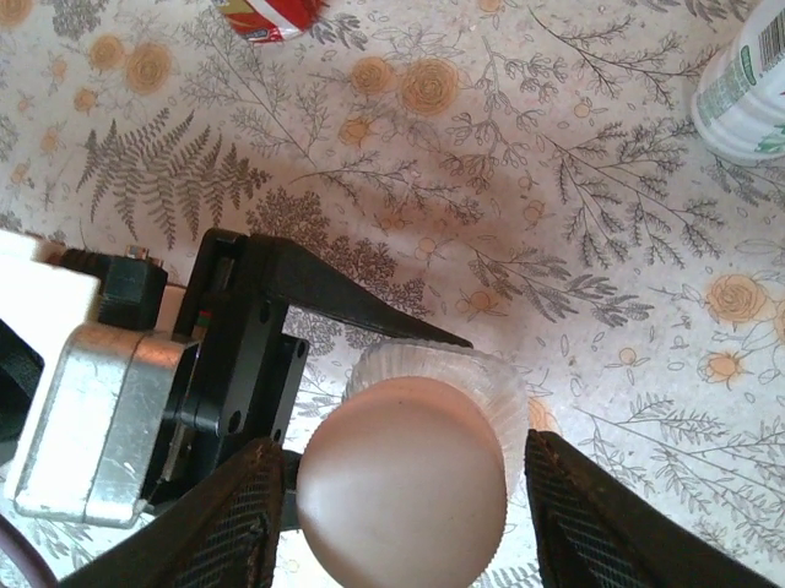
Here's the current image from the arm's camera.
> Lateral offset, tool tip to the white ribbed cap at (x=417, y=455)? Reply in plain English.
Roughly 0.2 cm to the right for the white ribbed cap at (x=417, y=455).
> by how far is the white ribbed cap at (x=417, y=455) above or below the gripper axis in the wrist cam image
Reply in plain English.
About 0.9 cm up.
